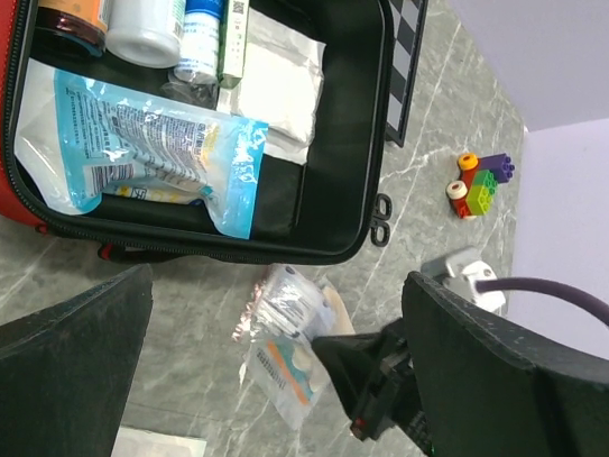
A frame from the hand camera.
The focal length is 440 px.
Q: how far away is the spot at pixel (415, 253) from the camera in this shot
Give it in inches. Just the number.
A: 23
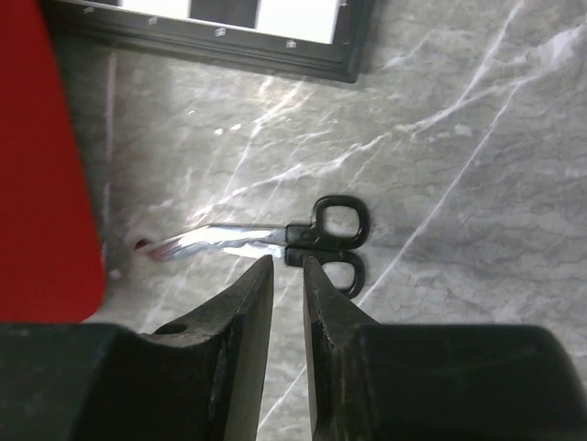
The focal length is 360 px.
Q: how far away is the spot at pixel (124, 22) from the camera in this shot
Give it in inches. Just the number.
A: 7
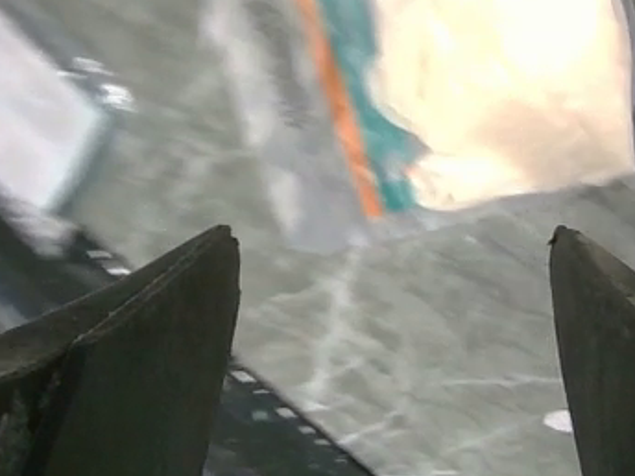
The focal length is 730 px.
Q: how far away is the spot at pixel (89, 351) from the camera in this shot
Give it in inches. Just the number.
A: 4
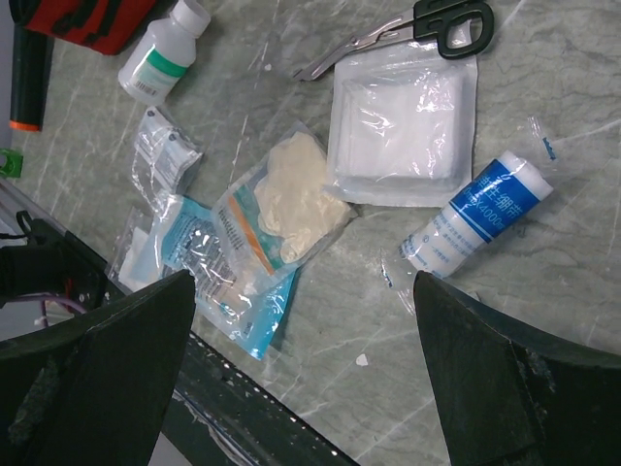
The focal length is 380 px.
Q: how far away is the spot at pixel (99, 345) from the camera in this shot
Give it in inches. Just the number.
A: 3
